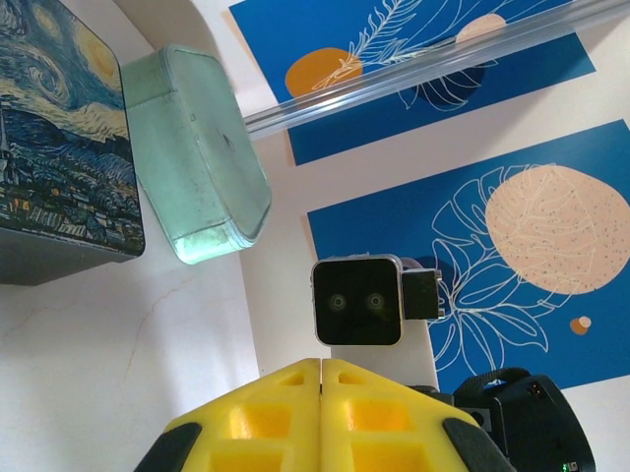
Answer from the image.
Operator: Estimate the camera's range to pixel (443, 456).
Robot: 5.5 cm.
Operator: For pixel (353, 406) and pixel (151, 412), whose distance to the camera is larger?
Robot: That would be pixel (151, 412).
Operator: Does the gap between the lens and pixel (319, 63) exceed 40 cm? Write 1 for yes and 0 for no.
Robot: 1
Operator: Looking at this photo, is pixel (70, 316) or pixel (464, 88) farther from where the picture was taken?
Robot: Pixel (464, 88) is further away.
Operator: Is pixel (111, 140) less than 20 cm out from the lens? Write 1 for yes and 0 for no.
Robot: 0
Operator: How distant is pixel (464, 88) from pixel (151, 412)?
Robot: Somewhere around 79.6 cm.
